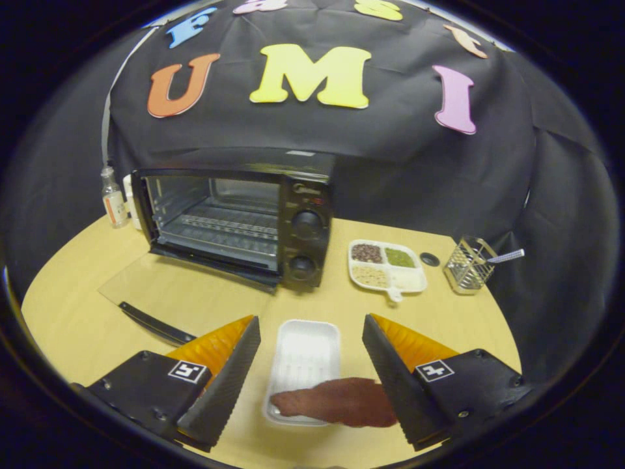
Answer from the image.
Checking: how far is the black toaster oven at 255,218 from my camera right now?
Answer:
Its depth is about 43.7 centimeters.
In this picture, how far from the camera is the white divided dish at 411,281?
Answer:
34.8 centimeters, roughly.
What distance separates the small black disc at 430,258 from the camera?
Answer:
That's 43.4 centimeters.
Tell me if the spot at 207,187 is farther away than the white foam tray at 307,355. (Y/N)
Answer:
Y
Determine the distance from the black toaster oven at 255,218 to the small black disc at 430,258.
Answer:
The distance is about 41.1 centimeters.
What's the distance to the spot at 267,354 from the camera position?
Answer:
It's 21.2 centimeters away.
